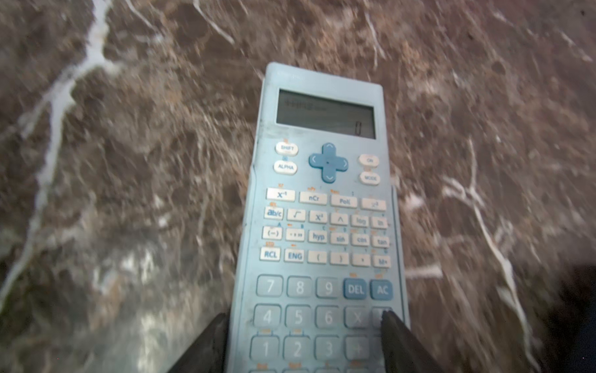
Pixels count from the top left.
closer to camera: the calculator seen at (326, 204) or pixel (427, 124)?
calculator seen at (326, 204)

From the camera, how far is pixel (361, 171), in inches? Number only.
4.5

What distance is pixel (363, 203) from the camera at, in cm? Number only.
11.0

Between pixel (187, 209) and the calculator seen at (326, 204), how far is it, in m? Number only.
0.070

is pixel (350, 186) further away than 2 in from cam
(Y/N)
Y.

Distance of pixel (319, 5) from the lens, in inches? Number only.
7.2

